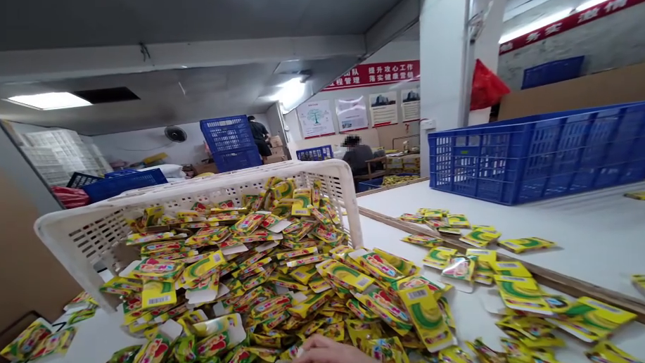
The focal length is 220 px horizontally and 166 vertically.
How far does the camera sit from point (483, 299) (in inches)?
18.99

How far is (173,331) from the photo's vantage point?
0.35 m

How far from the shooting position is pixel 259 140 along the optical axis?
4578 millimetres

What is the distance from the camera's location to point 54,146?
3.20m

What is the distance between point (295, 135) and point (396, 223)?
4.82 m

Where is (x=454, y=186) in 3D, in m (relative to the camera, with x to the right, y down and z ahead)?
(0.700, 0.045, 1.321)

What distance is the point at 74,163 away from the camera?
324.3 centimetres

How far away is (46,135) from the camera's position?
3.13 metres

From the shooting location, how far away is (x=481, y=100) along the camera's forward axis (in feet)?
5.94

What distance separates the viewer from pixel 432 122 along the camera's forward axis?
1.99 metres

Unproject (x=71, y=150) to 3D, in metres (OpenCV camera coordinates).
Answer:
(-4.324, -0.749, 3.329)

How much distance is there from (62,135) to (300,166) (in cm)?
514.4

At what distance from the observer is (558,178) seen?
1109 mm

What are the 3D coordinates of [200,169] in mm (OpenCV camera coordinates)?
(-3289, -454, 5634)

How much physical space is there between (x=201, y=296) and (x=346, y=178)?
459mm
